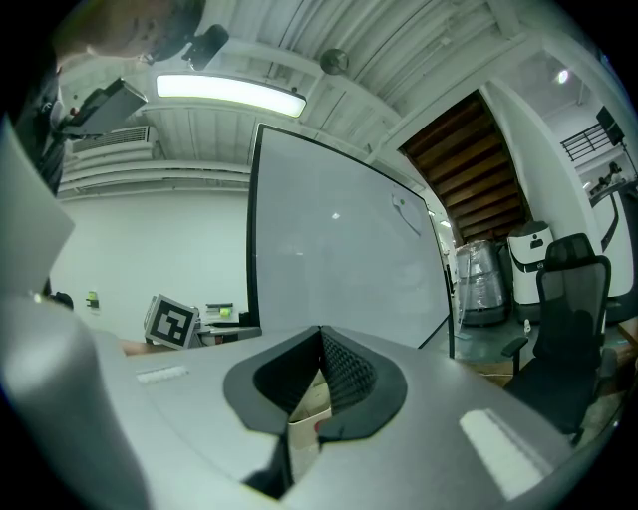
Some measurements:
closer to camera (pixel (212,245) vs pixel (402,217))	pixel (402,217)
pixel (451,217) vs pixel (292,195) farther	pixel (451,217)
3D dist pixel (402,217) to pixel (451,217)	212 centimetres
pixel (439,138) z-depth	126 centimetres
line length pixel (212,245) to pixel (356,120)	227 centimetres
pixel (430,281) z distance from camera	71 centimetres
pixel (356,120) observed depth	134 centimetres
